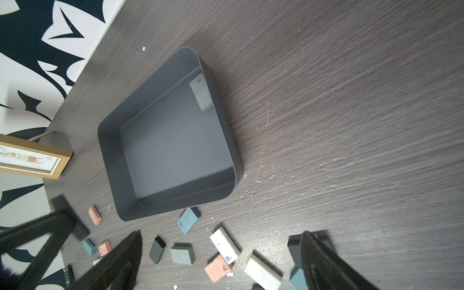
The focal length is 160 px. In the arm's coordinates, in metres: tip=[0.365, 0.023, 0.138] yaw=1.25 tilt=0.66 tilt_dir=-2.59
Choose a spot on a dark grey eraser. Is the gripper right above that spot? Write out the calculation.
Dark grey eraser: at (158, 246)
Spot straight below the gripper: (277, 184)
Gap right in the picture: about -0.219 m
Gap up in the picture: about -0.143 m
Picture right, in the arm's axes = (cos(yaw), sin(yaw)) = (cos(1.25), sin(1.25)) = (0.315, 0.949)
Picture up, in the arm's axes = (-sin(yaw), cos(yaw)) = (-0.949, 0.315)
Move = gap right * picture right + gap up * picture up = -0.219 * (0.315, 0.949) + (-0.143) * (-0.949, 0.315) = (0.067, -0.253) m
New position = tip + move = (0.365, 0.023) + (0.067, -0.253) = (0.432, -0.230) m
Length of the move = sqrt(0.067^2 + (-0.253)^2) = 0.262 m
Lined up (within 0.02 m)? 0.262 >= 0.02, so no
